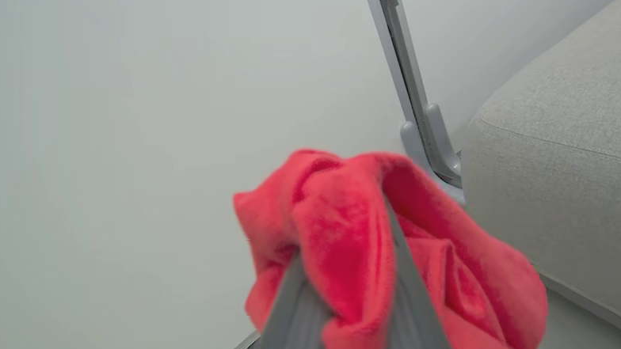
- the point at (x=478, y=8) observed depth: 81.3 cm
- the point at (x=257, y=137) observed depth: 65.2 cm
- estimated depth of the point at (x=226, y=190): 65.1 cm
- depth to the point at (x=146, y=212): 60.3 cm
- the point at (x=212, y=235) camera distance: 66.3 cm
